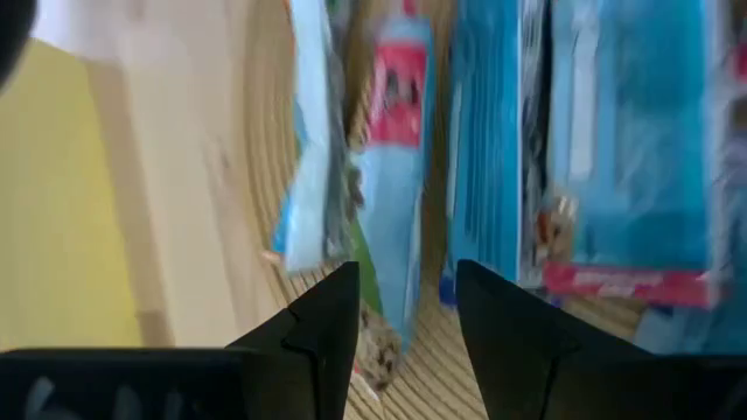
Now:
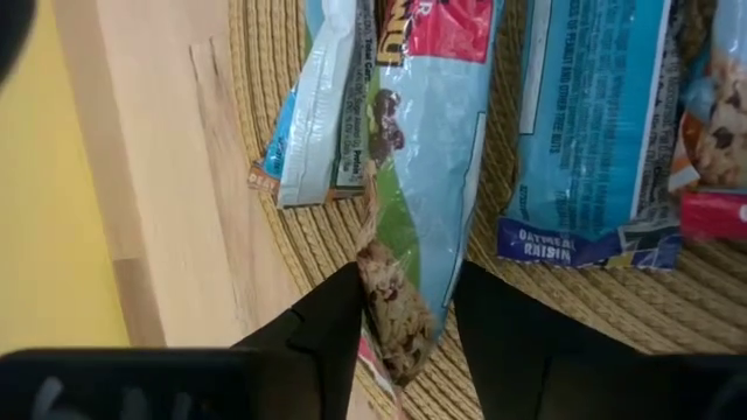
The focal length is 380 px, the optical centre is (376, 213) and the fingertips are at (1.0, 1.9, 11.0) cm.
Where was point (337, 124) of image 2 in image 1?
[323, 212]
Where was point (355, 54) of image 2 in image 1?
[332, 162]
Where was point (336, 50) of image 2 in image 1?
[318, 162]
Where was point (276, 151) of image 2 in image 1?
[280, 233]
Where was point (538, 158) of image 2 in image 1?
[458, 235]
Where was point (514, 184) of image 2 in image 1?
[445, 253]
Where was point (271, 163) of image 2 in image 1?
[278, 243]
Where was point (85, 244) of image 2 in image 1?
[117, 300]
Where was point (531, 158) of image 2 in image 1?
[453, 234]
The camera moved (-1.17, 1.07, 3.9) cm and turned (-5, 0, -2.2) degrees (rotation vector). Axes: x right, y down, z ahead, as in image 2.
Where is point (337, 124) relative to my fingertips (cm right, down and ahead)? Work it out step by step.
In image 1: (323, 212)
Lens distortion: small
Corrected for the turn = (323, 212) rotated by (5, 0, 2.2) degrees = (323, 177)
Parallax in y = 177 - 124 = 53 px
Pixels from centre = 177 - 213 = -36 px
Depth = (focal length · move down - pixels from centre · move ahead) / parallax = (380 · 1.07 - (-36) · 3.9) / 53 = (406.6 - (-140.4)) / 53 = 547 / 53 = 10.3 cm
Right of the camera = (x - centre x) · depth / focal length = (337 - 376) · 10.3 / 380 = -1.1 cm
Down from the camera = (y - centre y) · depth / focal length = (124 - 213) · 10.3 / 380 = -2.4 cm
From the fingertips = (right, down, depth) - fingertips = (-1.1, -2.4, 10.3) - (1.0, 1.9, 11.0) = (-2.1, -4.3, -0.7) cm
Between the fingers? no
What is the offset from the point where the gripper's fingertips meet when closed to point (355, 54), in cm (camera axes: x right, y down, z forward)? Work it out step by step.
In image 1: (332, 162)
Lens distortion: small
Corrected for the turn = (332, 162) rotated by (5, 0, 2.2) degrees = (334, 126)
Parallax in y = 126 - 54 = 72 px
Pixels from centre = 126 - 213 = -87 px
Depth = (focal length · move down - pixels from centre · move ahead) / parallax = (380 · 1.07 - (-87) · 3.9) / 72 = (406.6 - (-339.3)) / 72 = 745.9 / 72 = 10.4 cm
Right of the camera = (x - centre x) · depth / focal length = (355 - 376) · 10.4 / 380 = -0.6 cm
Down from the camera = (y - centre y) · depth / focal length = (54 - 213) · 10.4 / 380 = -4.4 cm
From the fingertips = (right, down, depth) - fingertips = (-0.6, -4.4, 10.4) - (1.0, 1.9, 11.0) = (-1.6, -6.3, -0.6) cm
Between the fingers? no
